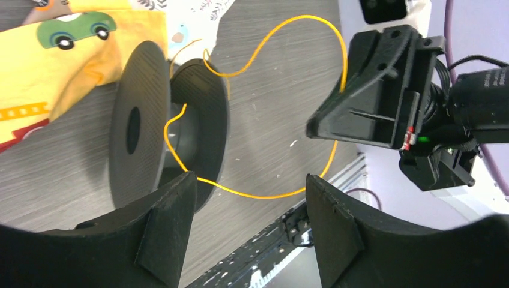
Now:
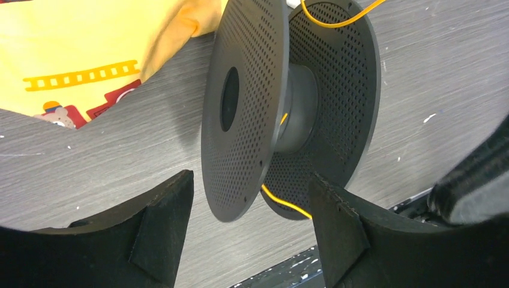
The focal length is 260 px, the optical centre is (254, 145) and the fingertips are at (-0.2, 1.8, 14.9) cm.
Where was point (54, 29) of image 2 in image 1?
out of view
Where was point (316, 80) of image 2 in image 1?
[197, 114]
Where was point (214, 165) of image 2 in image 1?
[123, 185]
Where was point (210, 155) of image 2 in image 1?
[119, 177]
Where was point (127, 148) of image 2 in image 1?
[30, 184]
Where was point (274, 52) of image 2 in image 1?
[162, 97]
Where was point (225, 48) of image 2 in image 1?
[127, 93]
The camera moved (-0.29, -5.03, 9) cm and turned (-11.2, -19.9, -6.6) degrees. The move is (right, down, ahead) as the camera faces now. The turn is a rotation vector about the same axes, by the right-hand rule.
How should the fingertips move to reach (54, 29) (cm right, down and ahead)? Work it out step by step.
Same point in image 1: out of view, so can't triangulate
Depth ≈ 22.9 cm
Right of the camera ≈ -17.8 cm
Down from the camera ≈ -10.4 cm
From the fingertips = (right, down, depth) - fingertips = (-17.8, -10.4, 22.9) - (-0.2, 1.8, 14.9) = (-17.6, -12.2, 8.0) cm
Between the fingers? no
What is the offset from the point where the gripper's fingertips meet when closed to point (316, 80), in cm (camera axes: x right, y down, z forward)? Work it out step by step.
Same point in image 1: (197, 114)
Lens distortion: small
Corrected for the turn = (197, 114) rotated by (11.2, 19.9, 6.6) degrees = (295, 60)
Shift in x = 295 - 316 = -21 px
Pixels from centre = 295 - 254 = 41 px
Depth = (focal length · move right - pixels from centre · move ahead) / shift = (260 · (-0.29) - 41 · 9) / (-21) = (-75.4 - 369) / (-21) = -444.4 / (-21) = 21.2 cm
Right of the camera = (x - centre x) · depth / focal length = (316 - 254) · 21.2 / 260 = 5.1 cm
Down from the camera = (y - centre y) · depth / focal length = (80 - 145) · 21.2 / 260 = -5.3 cm
From the fingertips = (right, down, depth) - fingertips = (5.1, -5.3, 21.2) - (-0.2, 1.8, 14.9) = (5.3, -7.1, 6.3) cm
Between the fingers? no
